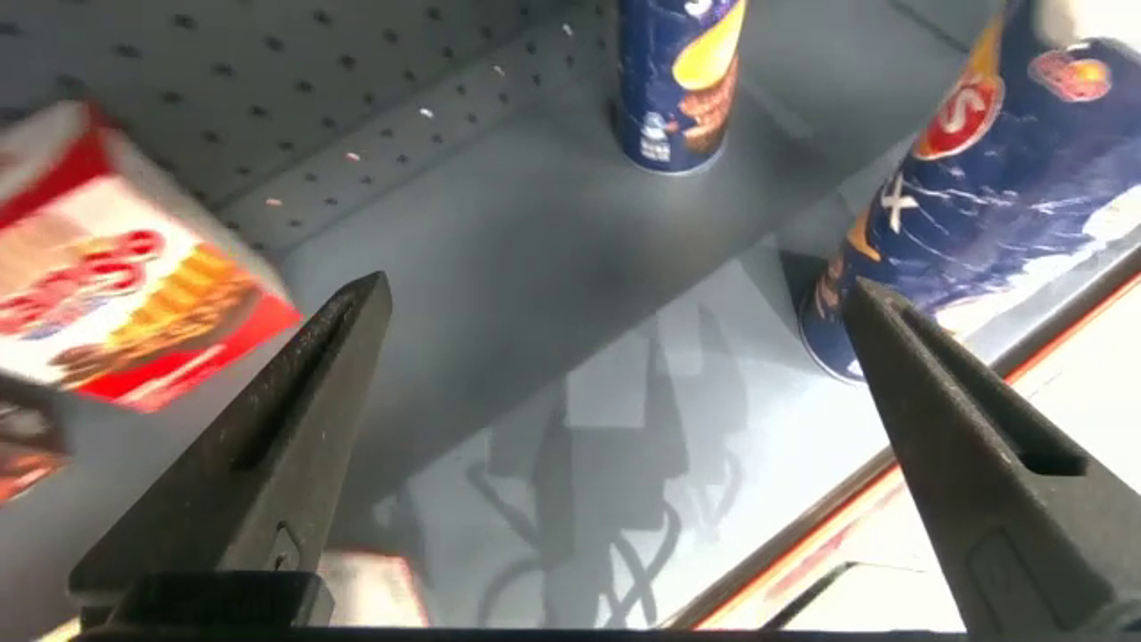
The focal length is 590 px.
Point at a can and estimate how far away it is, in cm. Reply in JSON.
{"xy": [680, 34], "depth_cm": 25.5}
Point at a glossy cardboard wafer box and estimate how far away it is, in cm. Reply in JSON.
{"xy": [139, 296], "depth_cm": 25.7}
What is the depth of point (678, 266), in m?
0.325
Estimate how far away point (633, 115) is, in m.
0.313
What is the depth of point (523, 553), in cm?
27.4
